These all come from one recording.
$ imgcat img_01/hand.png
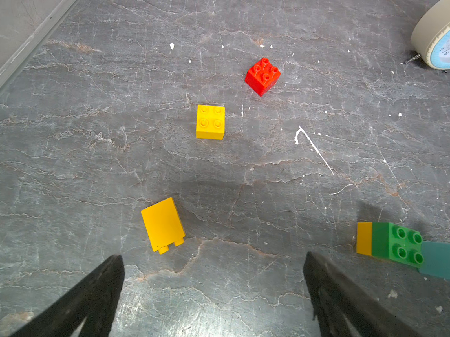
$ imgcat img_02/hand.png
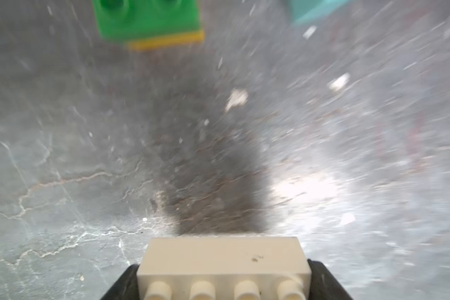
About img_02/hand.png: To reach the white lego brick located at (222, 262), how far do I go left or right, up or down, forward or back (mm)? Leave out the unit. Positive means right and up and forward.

-1, +12, -2

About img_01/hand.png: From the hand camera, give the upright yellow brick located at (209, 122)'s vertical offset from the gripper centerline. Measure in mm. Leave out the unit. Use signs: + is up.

+28

